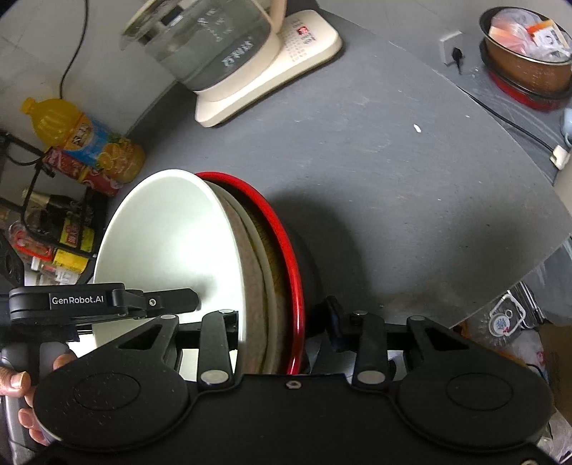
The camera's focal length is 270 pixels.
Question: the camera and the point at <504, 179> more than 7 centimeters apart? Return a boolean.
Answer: true

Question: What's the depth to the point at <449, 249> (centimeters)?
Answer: about 15.6 centimeters

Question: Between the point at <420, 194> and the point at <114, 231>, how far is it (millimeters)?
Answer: about 226 millimeters

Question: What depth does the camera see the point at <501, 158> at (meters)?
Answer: about 0.148 meters

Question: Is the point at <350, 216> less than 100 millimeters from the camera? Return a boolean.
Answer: false

